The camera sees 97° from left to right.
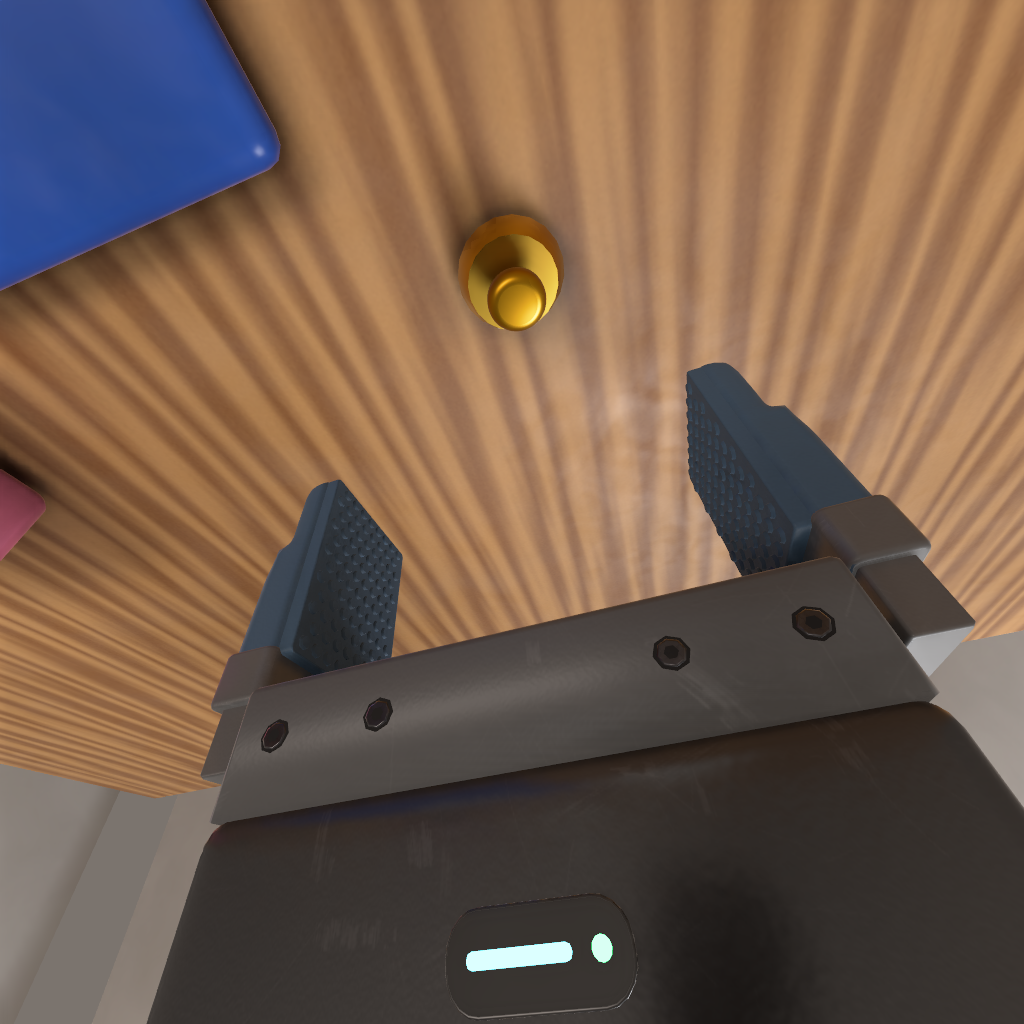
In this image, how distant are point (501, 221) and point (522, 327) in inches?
1.56

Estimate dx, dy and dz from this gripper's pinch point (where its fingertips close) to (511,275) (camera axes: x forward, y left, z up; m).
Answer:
(0.027, 0.003, 0.073)

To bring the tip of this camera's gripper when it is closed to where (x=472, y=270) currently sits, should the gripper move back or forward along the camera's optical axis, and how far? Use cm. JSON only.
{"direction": "forward", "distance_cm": 4.2}

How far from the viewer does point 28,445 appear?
23.2cm

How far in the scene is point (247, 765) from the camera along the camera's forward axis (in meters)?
0.068

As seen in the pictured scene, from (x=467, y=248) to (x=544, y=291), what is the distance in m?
0.038

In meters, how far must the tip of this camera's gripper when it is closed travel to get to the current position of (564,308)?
0.112

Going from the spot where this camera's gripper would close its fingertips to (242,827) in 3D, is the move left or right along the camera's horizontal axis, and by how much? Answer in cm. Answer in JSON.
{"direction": "left", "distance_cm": 4.0}

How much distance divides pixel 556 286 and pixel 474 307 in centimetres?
3.4

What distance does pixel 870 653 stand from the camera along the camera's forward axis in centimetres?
5.3

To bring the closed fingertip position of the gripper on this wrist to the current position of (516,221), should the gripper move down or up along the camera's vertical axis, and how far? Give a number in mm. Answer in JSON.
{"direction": "up", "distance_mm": 99}

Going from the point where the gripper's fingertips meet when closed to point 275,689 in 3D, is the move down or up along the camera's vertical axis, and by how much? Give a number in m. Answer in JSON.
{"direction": "down", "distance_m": 0.040}

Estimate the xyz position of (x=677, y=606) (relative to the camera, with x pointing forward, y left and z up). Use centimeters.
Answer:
(6.3, -2.3, -1.3)

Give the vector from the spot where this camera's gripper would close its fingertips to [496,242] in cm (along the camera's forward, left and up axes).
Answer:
(3.6, 0.9, 9.0)

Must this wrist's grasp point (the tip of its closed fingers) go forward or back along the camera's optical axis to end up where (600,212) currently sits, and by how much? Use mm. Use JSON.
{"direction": "forward", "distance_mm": 47}

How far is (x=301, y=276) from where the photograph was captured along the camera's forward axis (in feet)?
0.610

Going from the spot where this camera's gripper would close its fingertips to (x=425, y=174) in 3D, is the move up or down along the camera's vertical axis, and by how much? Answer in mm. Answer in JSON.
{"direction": "up", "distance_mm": 114}

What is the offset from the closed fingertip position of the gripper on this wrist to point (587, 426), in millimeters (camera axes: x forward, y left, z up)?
(121, -40, 38)

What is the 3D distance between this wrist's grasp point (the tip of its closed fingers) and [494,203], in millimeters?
117

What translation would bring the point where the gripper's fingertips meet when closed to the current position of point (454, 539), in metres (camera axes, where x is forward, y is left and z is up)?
(0.182, 0.043, -0.029)
